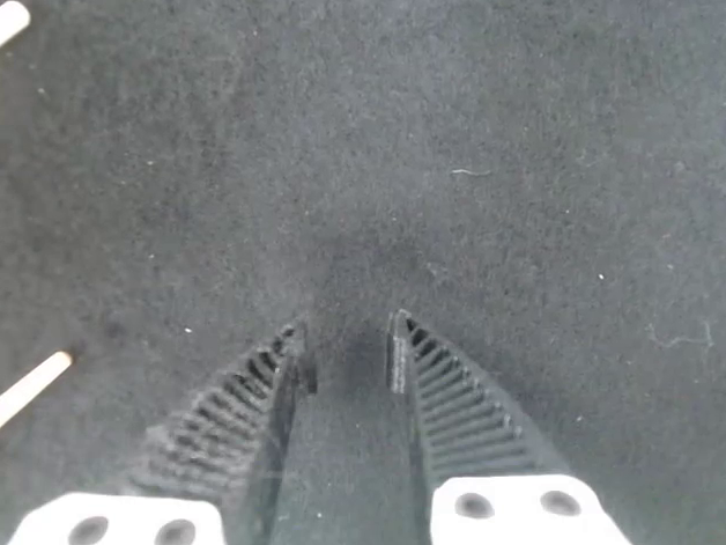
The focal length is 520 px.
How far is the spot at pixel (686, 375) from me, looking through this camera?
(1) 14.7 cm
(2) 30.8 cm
1
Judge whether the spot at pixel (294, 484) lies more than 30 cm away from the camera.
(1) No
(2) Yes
1
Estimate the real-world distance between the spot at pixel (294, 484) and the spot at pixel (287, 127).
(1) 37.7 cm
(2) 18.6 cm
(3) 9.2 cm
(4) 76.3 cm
3
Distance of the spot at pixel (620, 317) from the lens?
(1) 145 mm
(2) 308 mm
1
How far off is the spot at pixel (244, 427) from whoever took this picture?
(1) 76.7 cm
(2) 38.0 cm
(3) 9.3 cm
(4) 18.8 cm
3
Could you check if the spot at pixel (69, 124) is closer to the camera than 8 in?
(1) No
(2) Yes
2
